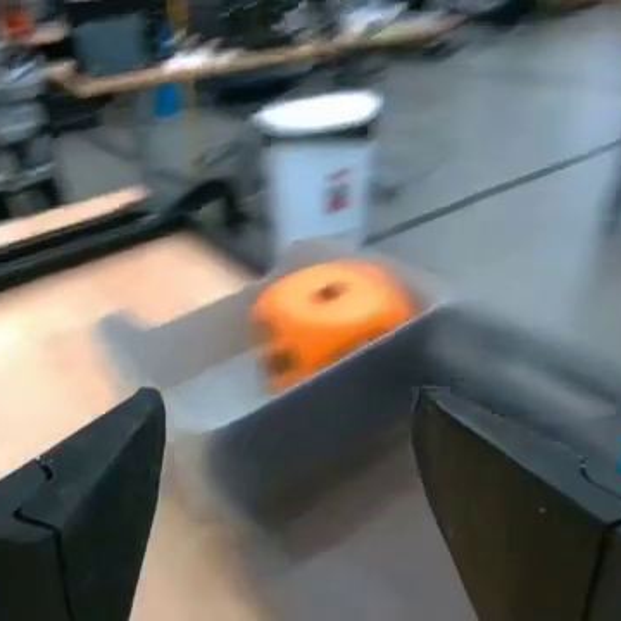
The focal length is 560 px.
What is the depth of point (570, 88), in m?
4.077
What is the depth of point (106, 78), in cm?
201.0
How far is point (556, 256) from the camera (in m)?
2.164
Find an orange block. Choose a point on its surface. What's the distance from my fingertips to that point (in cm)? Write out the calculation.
Where the fingertips would meet: pixel (286, 407), depth ~ 10.9 cm
Orange block: pixel (335, 304), depth ~ 34.3 cm
Ahead = object depth - fingertip depth = 34.3 - 10.9 = 23.4 cm
Right of the fingertips ~ 5.3 cm
Down from the fingertips ~ -2.3 cm
Straight-line distance = sqrt(ahead**2 + right**2 + down**2) = sqrt(23.4**2 + 5.3**2 + (-2.3)**2) = 24.1 cm
